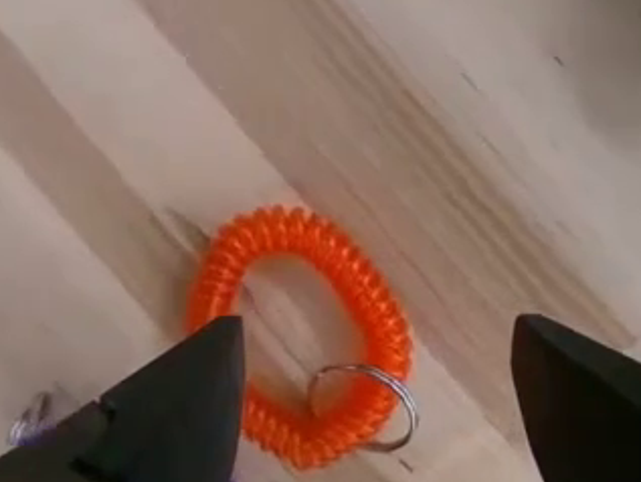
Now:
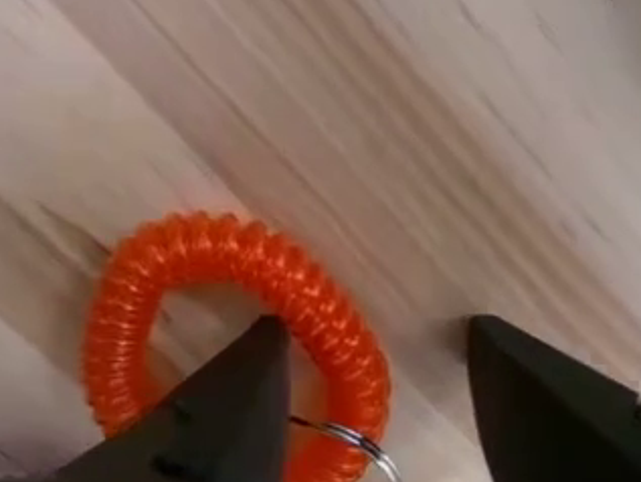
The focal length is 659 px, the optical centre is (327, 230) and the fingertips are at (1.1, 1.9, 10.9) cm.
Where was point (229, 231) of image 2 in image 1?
[297, 221]
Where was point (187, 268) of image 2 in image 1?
[265, 250]
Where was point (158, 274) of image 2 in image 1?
[243, 255]
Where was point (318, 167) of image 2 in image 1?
[363, 182]
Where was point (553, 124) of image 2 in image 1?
[531, 155]
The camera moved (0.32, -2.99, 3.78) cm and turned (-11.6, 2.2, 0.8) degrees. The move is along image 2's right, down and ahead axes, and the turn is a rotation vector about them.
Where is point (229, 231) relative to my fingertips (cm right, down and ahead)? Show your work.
Same point in image 1: (297, 221)
Lens distortion: small
Corrected for the turn = (297, 221) rotated by (11.6, -2.2, -0.8) degrees = (269, 86)
Shift in y = 86 - 231 = -145 px
Pixels from centre = 86 - 230 = -144 px
Depth = (focal length * move down - pixels from centre * move ahead) / shift = (659 * (-2.99) - (-144) * 3.78) / (-145) = (-1970.41 - (-544.32)) / (-145) = -1426.09 / (-145) = 9.8 cm
Right of the camera = (x - centre x) * depth / focal length = (229 - 327) * 9.8 / 659 = -1.5 cm
Down from the camera = (y - centre y) * depth / focal length = (231 - 230) * 9.8 / 659 = 0.0 cm
From the fingertips = (right, down, depth) - fingertips = (-1.5, 0.0, 9.8) - (1.1, 1.9, 10.9) = (-2.6, -1.9, -1.1) cm
Between the fingers? no
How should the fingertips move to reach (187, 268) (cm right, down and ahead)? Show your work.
Same point in image 1: (265, 250)
Lens distortion: small
Corrected for the turn = (265, 250) rotated by (11.6, -2.2, -0.8) degrees = (238, 116)
Shift in y = 116 - 268 = -152 px
Pixels from centre = 116 - 230 = -114 px
Depth = (focal length * move down - pixels from centre * move ahead) / shift = (659 * (-2.99) - (-114) * 3.78) / (-152) = (-1970.41 - (-430.92)) / (-152) = -1539.49 / (-152) = 10.1 cm
Right of the camera = (x - centre x) * depth / focal length = (187 - 327) * 10.1 / 659 = -2.1 cm
Down from the camera = (y - centre y) * depth / focal length = (268 - 230) * 10.1 / 659 = 0.6 cm
From the fingertips = (right, down, depth) - fingertips = (-2.1, 0.6, 10.1) - (1.1, 1.9, 10.9) = (-3.2, -1.3, -0.8) cm
Between the fingers? maybe
